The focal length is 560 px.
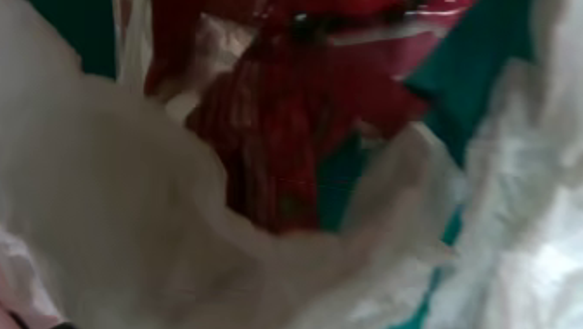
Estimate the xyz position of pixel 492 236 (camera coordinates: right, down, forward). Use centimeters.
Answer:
(4.4, 1.6, 11.8)

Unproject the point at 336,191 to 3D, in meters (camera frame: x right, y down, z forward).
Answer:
(0.011, 0.006, 0.129)

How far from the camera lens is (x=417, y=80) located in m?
0.127

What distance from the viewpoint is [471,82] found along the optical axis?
0.128m

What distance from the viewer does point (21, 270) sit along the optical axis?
0.119 meters

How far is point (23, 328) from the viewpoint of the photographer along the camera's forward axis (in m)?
0.132

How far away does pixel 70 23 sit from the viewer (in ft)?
0.394

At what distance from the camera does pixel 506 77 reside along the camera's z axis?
110 mm

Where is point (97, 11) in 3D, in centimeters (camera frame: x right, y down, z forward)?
(-3.9, -3.1, 11.9)

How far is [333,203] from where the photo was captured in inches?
5.12

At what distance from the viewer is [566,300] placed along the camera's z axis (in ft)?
0.405

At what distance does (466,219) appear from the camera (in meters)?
0.121
